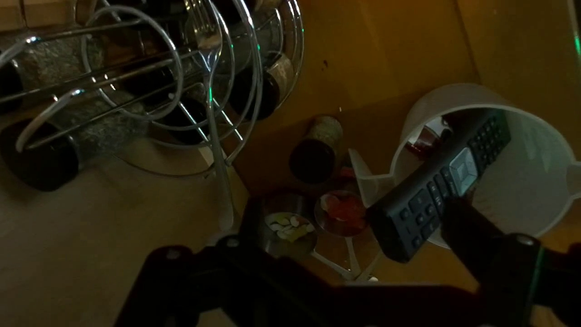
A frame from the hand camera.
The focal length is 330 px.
Operator: Measure the straight-line distance from the remote @ <440, 180> to the fork @ <215, 129>.
(A) 18 centimetres
(B) 33 centimetres
Robot: A
Operator: Between the point at <268, 218> and the point at <568, 205>, how far is it?
(A) 32 centimetres
(B) 57 centimetres
Robot: A
Operator: Calculate the distance from the point at <209, 47> to the point at <242, 61>.
Robot: 3 centimetres.
Operator: what is distance of the fork @ <215, 129> to the camera
(A) 69 centimetres
(B) 24 centimetres
(C) 14 centimetres
(D) 41 centimetres
Robot: B
Operator: Is the point at <568, 205> more in the foreground than the point at <529, 312>?
(A) Yes
(B) No
Robot: B
Operator: 20 centimetres: is the remote @ <440, 180> farther than that from the camera?
(A) Yes
(B) No
Robot: A
Operator: Distance of the point at <488, 88> from the lens?
(A) 33 centimetres
(B) 71 centimetres
Robot: A
Operator: Is the point at <280, 235> or is the point at <242, 61> the farther one from the camera?
(A) the point at <242, 61>
(B) the point at <280, 235>
Robot: B
